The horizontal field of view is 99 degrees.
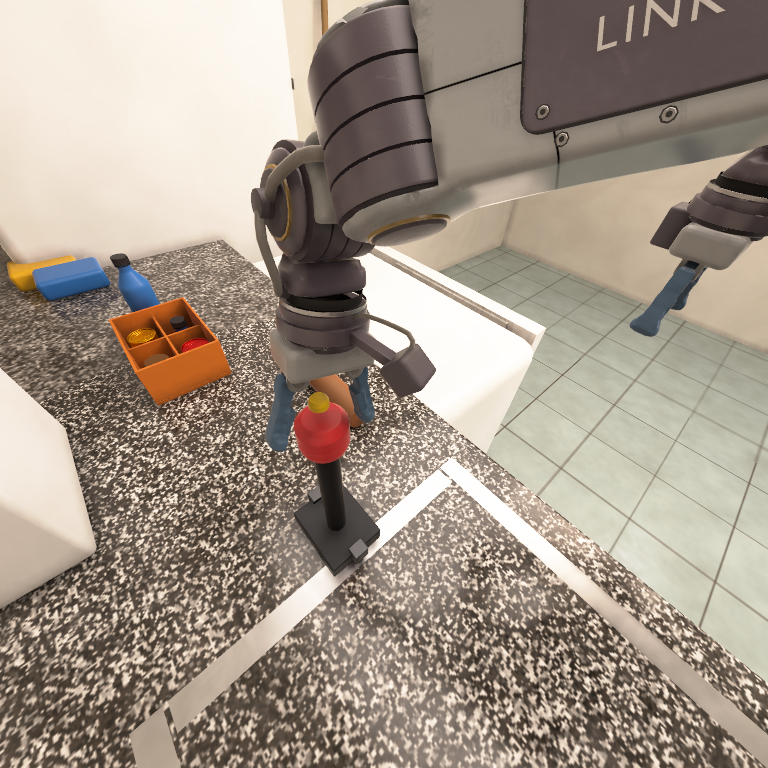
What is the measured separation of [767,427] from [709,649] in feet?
7.789

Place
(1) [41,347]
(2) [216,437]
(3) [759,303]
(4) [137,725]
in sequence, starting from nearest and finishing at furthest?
(4) [137,725] → (2) [216,437] → (1) [41,347] → (3) [759,303]

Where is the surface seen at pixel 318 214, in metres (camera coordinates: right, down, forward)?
(-0.034, -0.088, 0.170)

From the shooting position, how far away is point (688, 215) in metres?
0.303

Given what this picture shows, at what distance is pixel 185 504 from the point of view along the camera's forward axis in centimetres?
54.5

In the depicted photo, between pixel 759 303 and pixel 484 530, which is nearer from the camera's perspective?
pixel 484 530

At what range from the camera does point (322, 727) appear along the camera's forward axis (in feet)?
1.225

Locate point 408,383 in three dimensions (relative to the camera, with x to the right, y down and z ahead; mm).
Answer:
(15, 0, 198)

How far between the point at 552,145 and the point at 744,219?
29.4 centimetres

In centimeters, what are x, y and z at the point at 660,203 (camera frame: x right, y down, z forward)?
(213.9, -139.6, 251.9)

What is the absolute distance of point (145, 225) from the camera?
3.612 ft

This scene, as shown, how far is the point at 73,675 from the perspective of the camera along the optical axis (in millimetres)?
394

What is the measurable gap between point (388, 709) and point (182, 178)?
1460 mm

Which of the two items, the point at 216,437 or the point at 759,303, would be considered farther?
the point at 759,303

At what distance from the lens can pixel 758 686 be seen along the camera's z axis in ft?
1.363

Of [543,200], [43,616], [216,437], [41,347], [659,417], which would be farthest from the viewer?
[543,200]

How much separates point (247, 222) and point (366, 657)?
144.1cm

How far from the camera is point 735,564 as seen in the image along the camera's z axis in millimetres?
1387

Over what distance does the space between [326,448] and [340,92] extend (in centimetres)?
26.1

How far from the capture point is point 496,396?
96.1 centimetres

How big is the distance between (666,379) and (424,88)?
9.225 ft

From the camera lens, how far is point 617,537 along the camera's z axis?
1.444m

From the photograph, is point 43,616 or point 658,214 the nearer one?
point 43,616
